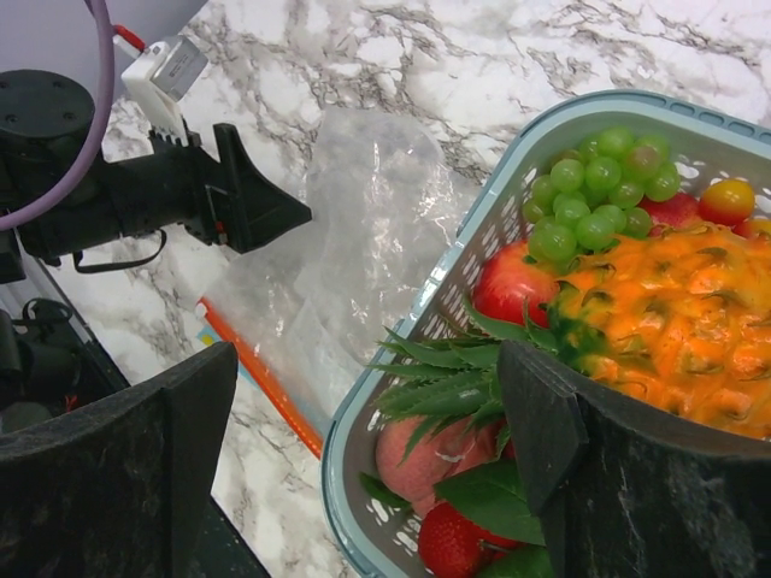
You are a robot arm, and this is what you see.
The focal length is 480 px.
> Tell me whether the jaws would still fall short of the pineapple at (687, 313) once pushed 9.6 millimeters along their axis. Answer in JSON.
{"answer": true}
> Is the pineapple at (687, 313) sitting left or right of the fingertips? Answer in JSON.
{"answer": "right"}
> What is the depth value of the strawberry at (452, 543) in mm? Answer in JSON.
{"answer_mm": 225}
> Quick one: lateral offset from the jaws to the strawberry at (452, 543) in mm? Answer in JSON. Count right as positive.
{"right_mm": 37}
